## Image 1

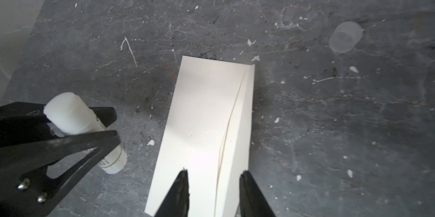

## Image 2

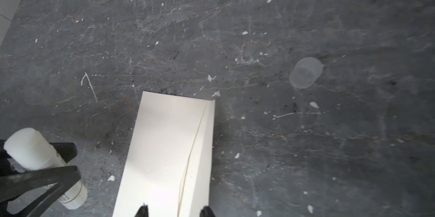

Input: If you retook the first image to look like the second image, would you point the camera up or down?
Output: Up.
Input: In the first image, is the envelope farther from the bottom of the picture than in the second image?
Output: Yes.
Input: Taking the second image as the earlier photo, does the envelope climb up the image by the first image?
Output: Yes.
